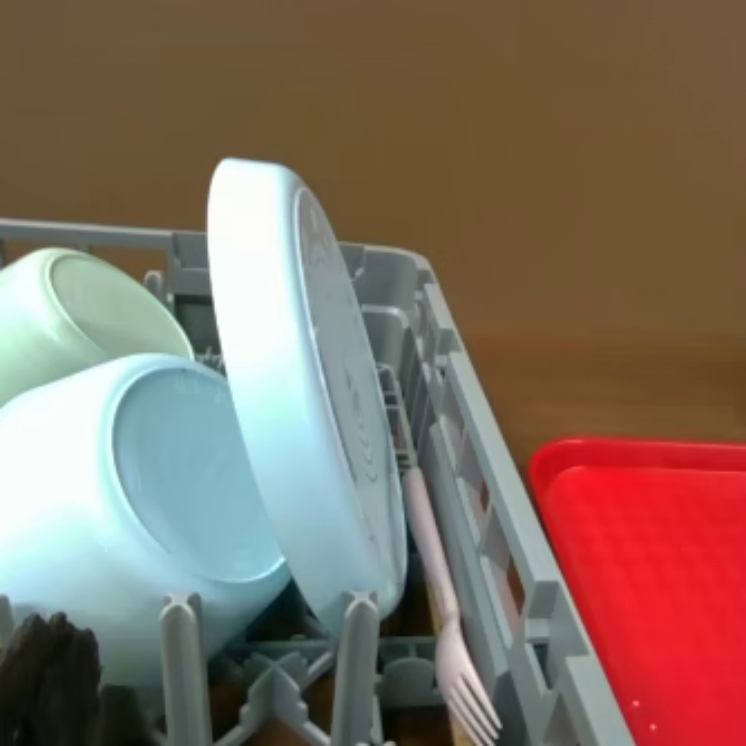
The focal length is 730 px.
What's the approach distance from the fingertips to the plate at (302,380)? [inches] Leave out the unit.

4.5

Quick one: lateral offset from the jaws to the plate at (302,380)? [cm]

4.0 to the left

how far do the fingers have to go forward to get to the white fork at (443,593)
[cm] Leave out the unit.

16.3

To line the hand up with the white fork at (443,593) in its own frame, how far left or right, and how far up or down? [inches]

0.1 to the left, 5.1 down

